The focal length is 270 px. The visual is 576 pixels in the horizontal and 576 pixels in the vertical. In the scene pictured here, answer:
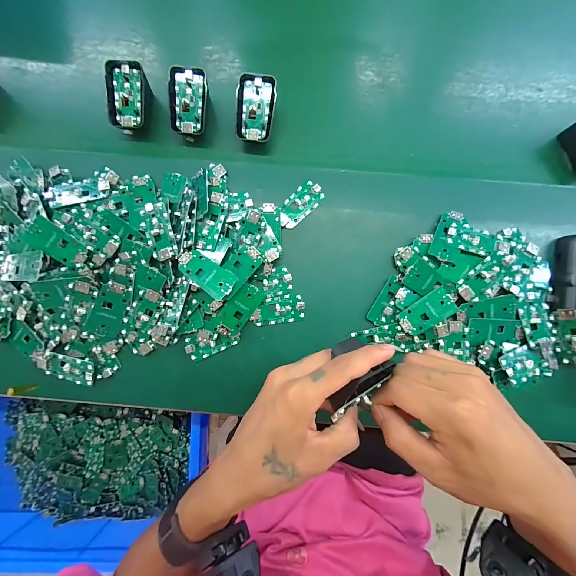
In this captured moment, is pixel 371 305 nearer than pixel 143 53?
Yes

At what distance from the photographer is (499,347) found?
11.68 inches

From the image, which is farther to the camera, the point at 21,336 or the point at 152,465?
the point at 152,465

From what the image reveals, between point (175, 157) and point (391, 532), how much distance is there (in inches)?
21.37

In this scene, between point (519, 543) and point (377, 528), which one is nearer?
point (519, 543)

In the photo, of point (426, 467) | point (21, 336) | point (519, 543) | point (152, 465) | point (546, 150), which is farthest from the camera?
point (152, 465)

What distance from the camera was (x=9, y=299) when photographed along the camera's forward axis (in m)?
0.297

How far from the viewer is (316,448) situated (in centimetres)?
19.1

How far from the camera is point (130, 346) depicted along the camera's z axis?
303 mm

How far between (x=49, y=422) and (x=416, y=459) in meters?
0.805

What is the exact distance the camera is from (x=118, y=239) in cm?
29.1

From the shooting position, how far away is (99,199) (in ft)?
0.983

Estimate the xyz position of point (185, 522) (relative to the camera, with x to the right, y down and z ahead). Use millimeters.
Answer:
(-80, 184, 209)

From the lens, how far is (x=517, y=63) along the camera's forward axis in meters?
0.353

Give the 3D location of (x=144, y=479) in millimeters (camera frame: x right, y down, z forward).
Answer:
(-329, 439, 609)

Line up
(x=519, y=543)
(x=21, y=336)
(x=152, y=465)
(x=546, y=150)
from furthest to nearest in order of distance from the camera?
(x=152, y=465) > (x=546, y=150) > (x=21, y=336) > (x=519, y=543)

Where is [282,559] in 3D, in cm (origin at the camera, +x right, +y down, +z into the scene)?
(-0.6, 30.4, 29.8)

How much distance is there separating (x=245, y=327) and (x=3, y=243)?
293 mm

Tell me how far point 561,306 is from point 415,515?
329 mm

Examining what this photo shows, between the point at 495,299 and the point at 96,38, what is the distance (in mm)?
611

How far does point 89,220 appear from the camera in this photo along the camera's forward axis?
0.288 m

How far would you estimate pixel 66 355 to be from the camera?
0.297m

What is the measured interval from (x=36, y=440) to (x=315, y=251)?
79.6cm
